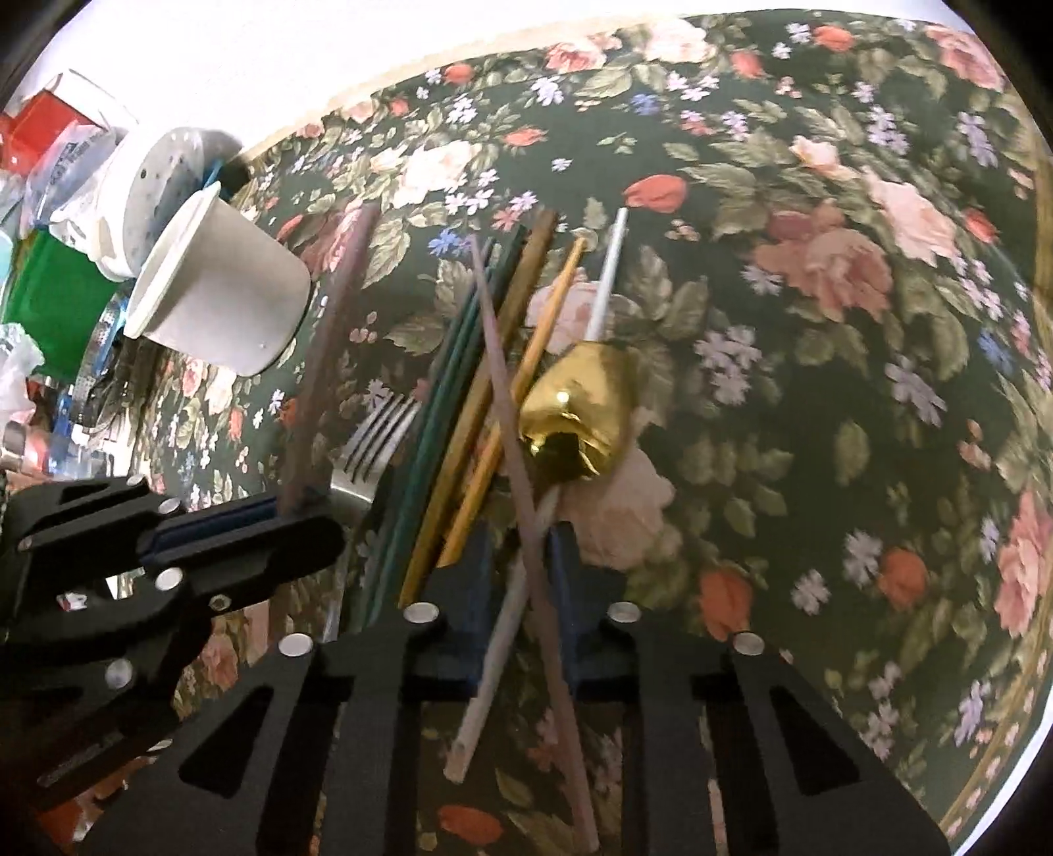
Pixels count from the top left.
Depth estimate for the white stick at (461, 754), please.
The photo places the white stick at (461, 754) at a depth of 0.118 metres.
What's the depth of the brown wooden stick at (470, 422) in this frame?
The brown wooden stick at (470, 422) appears at a camera distance of 0.145 metres.
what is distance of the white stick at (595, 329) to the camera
The white stick at (595, 329) has a depth from the camera of 0.137 metres.
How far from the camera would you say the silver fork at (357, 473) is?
The distance between the camera and the silver fork at (357, 473) comes out to 0.149 metres.
